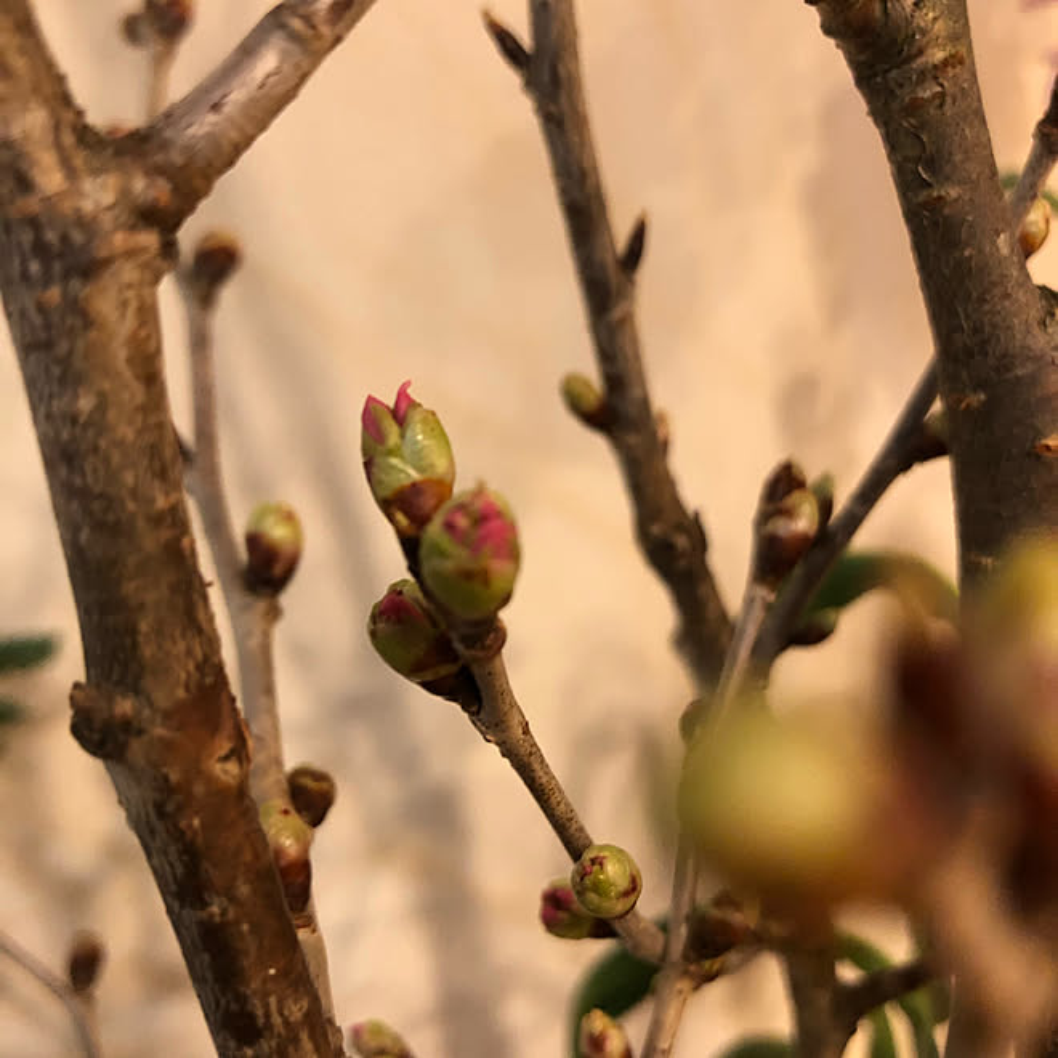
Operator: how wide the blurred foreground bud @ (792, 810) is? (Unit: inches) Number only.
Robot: 0.3
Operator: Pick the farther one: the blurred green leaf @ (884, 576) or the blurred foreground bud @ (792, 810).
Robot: blurred green leaf
